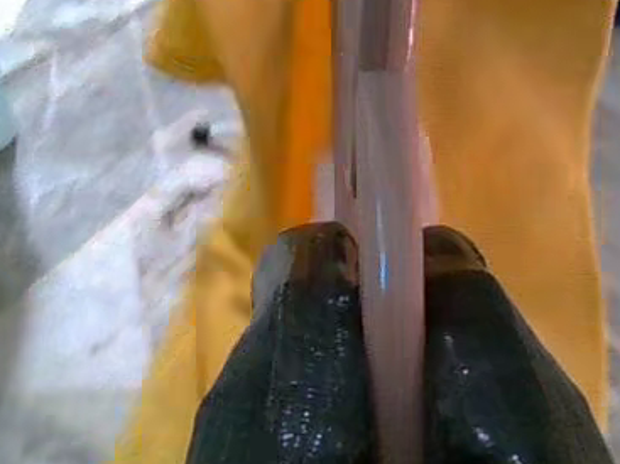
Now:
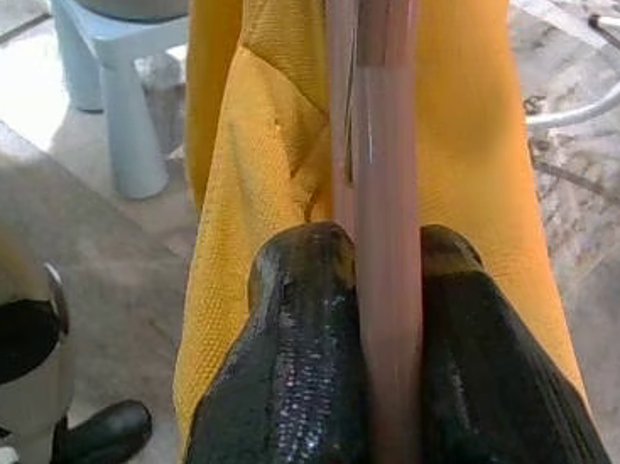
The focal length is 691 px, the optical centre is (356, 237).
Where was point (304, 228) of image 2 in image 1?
on the gripper
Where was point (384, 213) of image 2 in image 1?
moved
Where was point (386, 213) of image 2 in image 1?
moved
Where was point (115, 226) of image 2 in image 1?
out of view
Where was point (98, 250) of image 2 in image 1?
out of view
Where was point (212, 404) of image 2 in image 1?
on the gripper
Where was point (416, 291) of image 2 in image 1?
on the gripper
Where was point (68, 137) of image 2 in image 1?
out of view
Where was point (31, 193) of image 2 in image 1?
out of view
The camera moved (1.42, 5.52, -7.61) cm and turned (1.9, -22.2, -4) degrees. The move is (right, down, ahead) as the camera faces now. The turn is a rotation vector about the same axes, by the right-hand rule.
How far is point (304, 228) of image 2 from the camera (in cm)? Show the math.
Match in image 1: it moves with the camera, so can't triangulate
Depth ≈ 7.8 cm
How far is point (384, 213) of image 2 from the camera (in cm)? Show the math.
Match in image 1: it moved, so can't triangulate
Depth ≈ 6.8 cm
